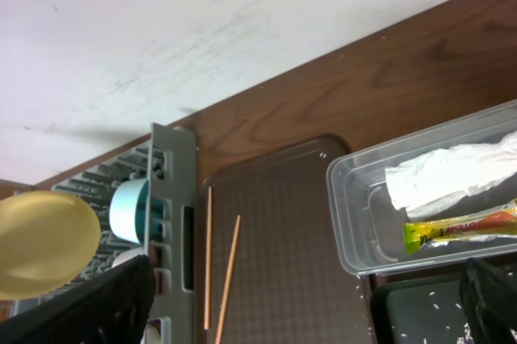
need to line the fingers up with the snack wrapper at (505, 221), which way, left or right?
=> right
I need to know whether the white napkin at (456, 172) is less than 500mm from the hand's fingertips.
=> Yep.
Please estimate how far the snack wrapper lies ahead of the gripper tips along its pointing axis. (Unit: mm)
=> 212
